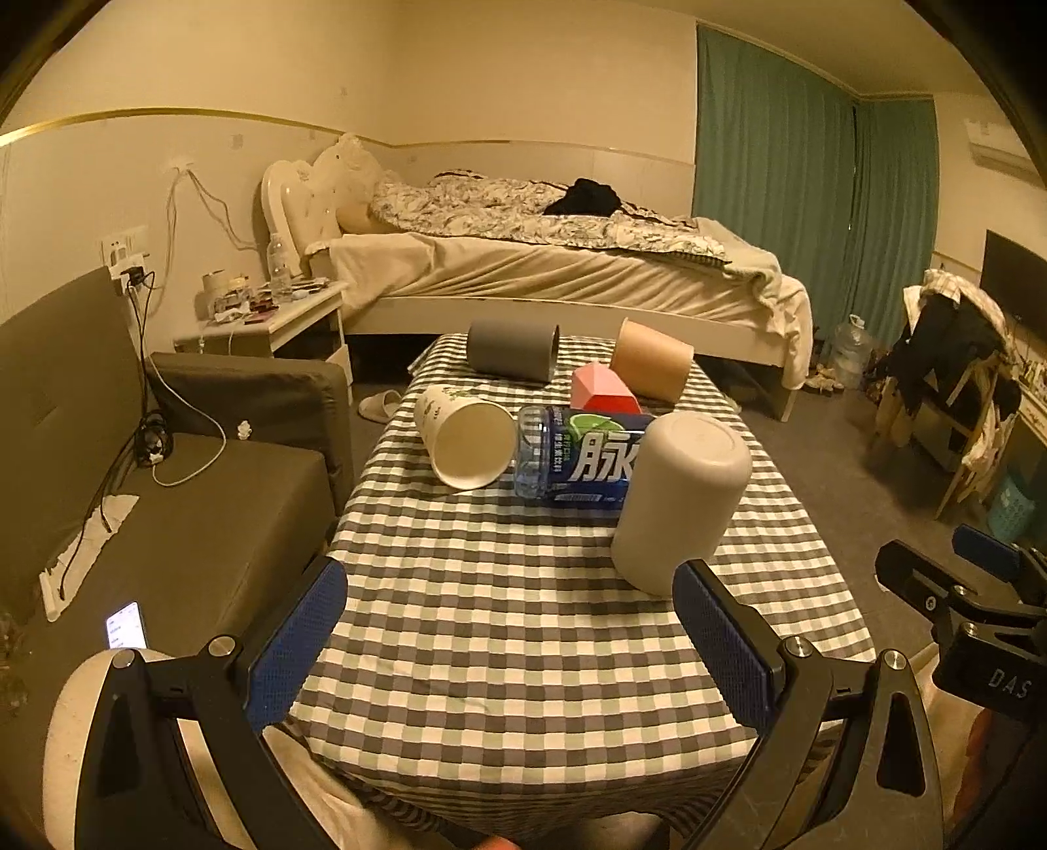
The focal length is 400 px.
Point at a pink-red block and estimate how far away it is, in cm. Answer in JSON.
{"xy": [597, 391], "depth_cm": 33.0}
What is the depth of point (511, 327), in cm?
44.8
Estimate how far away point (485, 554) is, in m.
0.262
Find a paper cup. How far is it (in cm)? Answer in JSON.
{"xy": [466, 432], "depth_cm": 29.8}
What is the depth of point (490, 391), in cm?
44.3
